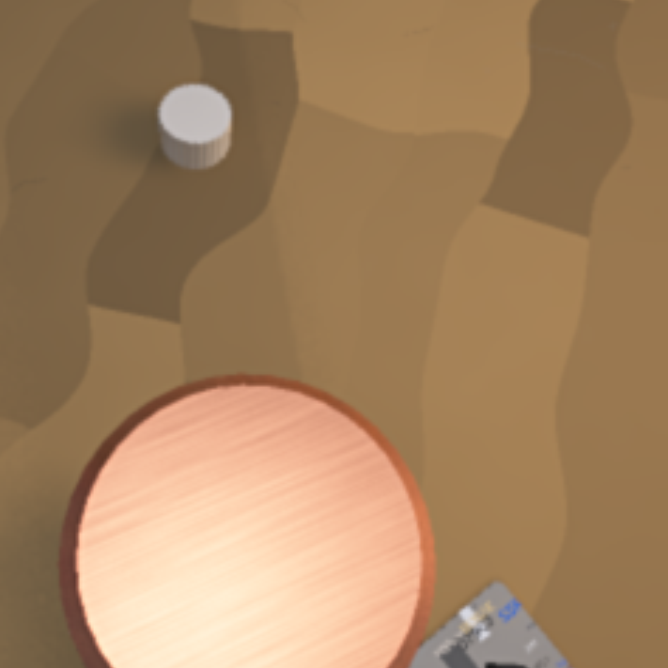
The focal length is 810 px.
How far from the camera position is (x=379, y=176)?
327 millimetres

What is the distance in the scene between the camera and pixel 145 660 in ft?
0.467

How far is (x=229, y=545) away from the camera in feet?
0.502

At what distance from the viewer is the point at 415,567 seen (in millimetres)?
158

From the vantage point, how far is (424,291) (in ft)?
1.017

